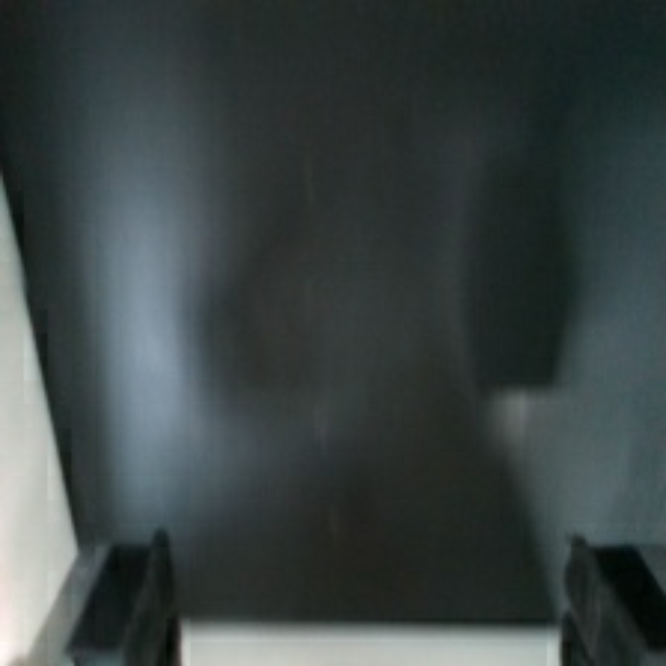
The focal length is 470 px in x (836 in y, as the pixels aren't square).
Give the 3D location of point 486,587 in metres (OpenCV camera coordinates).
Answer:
(0.035, 0.035, 0.112)

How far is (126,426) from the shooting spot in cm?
9.9

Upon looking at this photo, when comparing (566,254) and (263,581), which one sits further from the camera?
(263,581)

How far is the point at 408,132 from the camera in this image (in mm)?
81

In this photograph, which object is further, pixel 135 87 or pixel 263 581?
pixel 263 581

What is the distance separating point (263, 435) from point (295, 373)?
12 millimetres

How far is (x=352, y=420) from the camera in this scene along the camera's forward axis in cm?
9.8

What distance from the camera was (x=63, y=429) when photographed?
100 millimetres

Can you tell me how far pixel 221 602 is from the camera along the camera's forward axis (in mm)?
114

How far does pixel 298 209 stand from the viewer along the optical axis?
0.085 meters

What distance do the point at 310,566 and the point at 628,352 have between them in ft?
0.237

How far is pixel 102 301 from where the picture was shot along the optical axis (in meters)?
0.091

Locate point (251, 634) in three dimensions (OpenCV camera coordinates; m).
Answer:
(-0.022, 0.043, 0.117)

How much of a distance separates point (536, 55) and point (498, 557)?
6.4 centimetres

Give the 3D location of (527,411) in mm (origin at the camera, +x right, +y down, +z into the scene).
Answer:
(39, 10, 98)

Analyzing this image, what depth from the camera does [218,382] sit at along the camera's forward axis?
9.6cm

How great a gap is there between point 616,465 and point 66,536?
0.397 feet

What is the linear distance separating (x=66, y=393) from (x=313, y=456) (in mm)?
51

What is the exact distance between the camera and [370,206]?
0.085m

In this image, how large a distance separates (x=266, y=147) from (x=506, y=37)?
0.041 m
